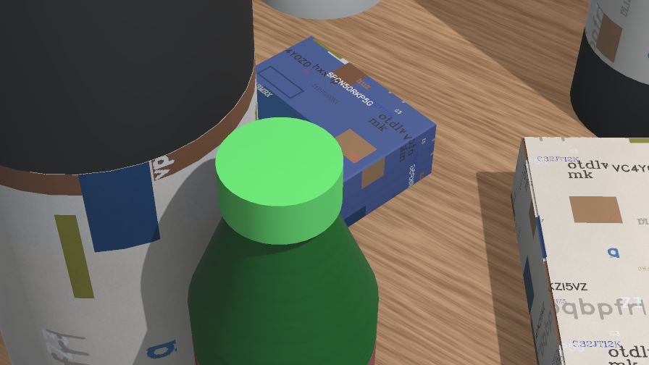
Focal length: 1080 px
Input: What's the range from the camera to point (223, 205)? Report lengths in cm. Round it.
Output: 25
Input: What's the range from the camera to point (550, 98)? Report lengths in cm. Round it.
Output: 52
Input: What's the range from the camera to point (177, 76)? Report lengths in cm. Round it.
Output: 25
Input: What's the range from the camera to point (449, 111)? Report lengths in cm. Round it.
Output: 51
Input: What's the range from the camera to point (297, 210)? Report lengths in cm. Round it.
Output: 24
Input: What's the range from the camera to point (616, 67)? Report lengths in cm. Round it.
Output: 47
